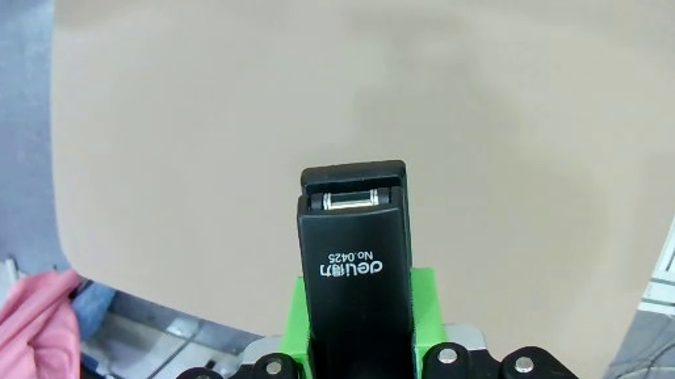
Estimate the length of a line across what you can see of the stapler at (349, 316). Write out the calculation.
True size: about 2.7 cm
Endpoints: (308, 319), (412, 312)
Apparent size = sqrt((412 - 308)^2 + (319 - 312)^2) = 104 px
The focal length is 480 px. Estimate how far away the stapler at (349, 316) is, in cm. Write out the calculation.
Depth = focal length * true size / apparent size = 480 * 2.7 / 104 = 12.5 cm
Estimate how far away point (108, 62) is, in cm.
40.6
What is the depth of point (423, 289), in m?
0.134
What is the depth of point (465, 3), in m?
0.326
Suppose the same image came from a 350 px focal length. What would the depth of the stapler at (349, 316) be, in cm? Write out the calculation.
Depth = focal length * true size / apparent size = 350 * 2.7 / 104 = 9.1 cm
